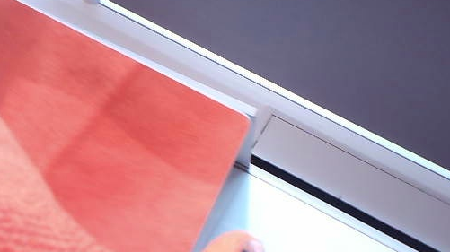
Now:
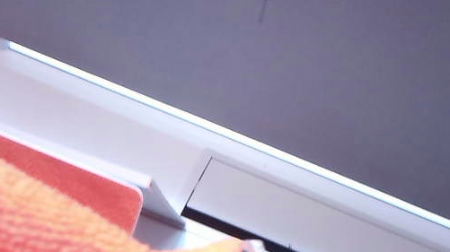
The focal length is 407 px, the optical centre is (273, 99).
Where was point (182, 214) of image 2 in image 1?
[247, 160]
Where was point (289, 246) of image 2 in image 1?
[340, 197]
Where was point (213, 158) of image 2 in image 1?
[273, 114]
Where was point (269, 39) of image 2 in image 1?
[338, 9]
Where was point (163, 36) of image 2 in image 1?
[240, 0]
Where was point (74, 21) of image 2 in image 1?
out of view
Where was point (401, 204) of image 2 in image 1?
[444, 174]
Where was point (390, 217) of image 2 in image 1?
[433, 184]
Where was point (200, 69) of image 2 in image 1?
[270, 33]
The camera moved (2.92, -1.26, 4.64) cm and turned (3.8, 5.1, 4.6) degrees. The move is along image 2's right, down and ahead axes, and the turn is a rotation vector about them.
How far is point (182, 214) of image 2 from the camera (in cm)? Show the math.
In image 1: (247, 160)
Lens distortion: small
With the camera's turn undone = (247, 160) rotated by (-3.8, -5.1, -4.6) degrees = (216, 192)
Parallax in x = 216 - 182 = 34 px
Pixels from centre = 216 - 273 = -57 px
Depth = (focal length · move right - pixels from centre · move ahead) / parallax = (407 · 2.92 - (-57) · 4.64) / 34 = (1188.44 - (-264.48)) / 34 = 1452.92 / 34 = 42.7 cm
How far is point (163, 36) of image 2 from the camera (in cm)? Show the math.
In image 1: (240, 0)
Lens distortion: small
With the camera's turn undone = (240, 0) rotated by (-3.8, -5.1, -4.6) degrees = (197, 32)
Parallax in x = 197 - 163 = 34 px
Pixels from centre = 197 - 273 = -76 px
Depth = (focal length · move right - pixels from centre · move ahead) / parallax = (407 · 2.92 - (-76) · 4.64) / 34 = (1188.44 - (-352.64)) / 34 = 1541.08 / 34 = 45.3 cm
